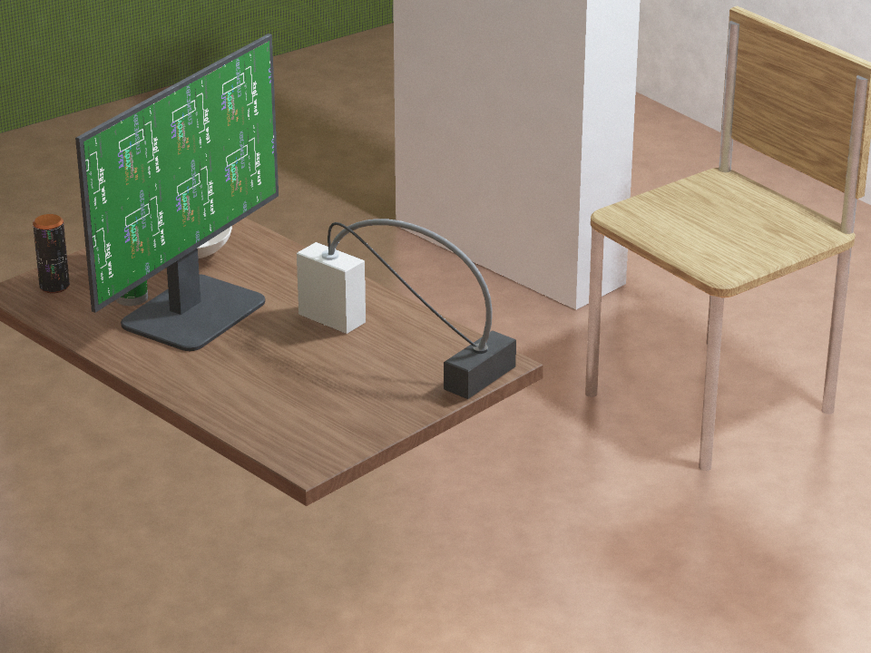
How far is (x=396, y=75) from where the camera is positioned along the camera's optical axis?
544.5cm

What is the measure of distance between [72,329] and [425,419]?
67.2 centimetres

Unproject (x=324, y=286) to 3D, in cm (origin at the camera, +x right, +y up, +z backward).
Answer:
(-18.9, 6.9, -364.9)

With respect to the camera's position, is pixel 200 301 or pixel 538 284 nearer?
pixel 200 301

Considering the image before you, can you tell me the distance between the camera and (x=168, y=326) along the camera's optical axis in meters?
3.669

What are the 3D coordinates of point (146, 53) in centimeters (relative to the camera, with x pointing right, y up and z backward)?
(-85.7, 81.1, -637.5)

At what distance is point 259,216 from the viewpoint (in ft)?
18.776

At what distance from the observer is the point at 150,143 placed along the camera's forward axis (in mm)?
3480

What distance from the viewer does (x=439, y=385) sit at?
351.8 cm

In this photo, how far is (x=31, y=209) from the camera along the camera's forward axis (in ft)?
18.903

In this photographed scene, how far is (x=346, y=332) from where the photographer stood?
366.1 centimetres

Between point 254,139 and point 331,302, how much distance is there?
1.065 ft

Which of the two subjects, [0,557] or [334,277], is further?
[0,557]

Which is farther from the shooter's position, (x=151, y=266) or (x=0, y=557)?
(x=0, y=557)

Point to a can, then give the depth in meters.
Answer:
(51,253), 3.746 meters

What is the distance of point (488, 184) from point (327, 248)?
5.617 ft

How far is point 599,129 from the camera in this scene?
507.9 centimetres

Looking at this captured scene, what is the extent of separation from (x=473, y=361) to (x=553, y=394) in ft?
4.855
